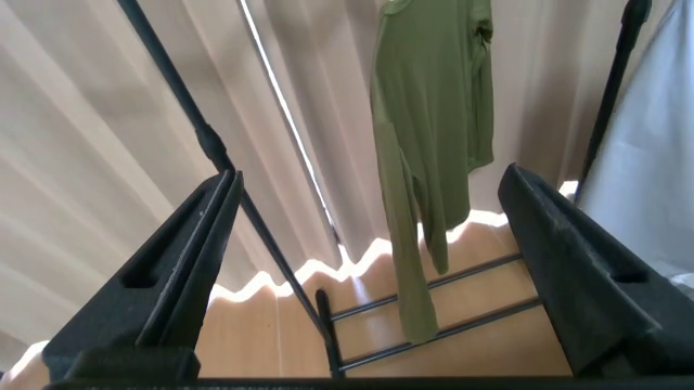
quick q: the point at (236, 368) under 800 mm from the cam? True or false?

False.

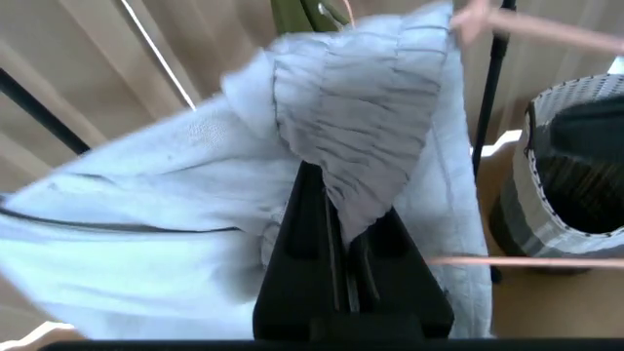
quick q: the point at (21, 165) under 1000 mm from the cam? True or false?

True.

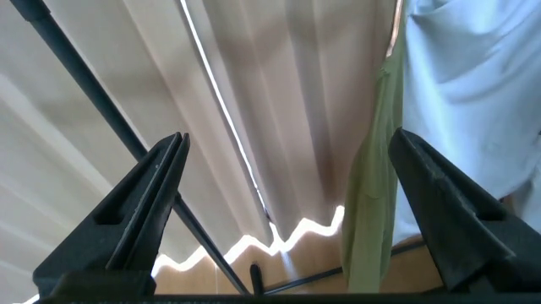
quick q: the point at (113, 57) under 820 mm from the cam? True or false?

True.

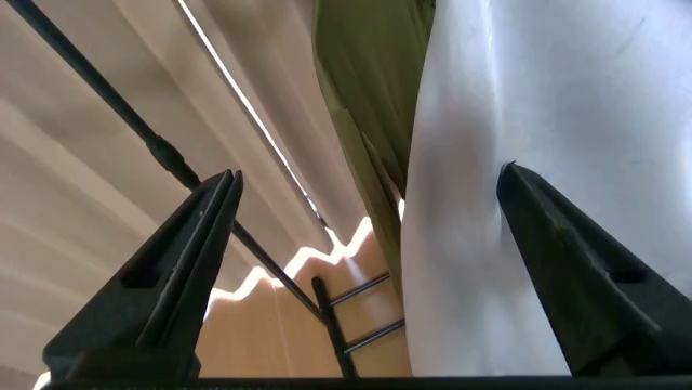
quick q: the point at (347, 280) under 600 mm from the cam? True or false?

False.

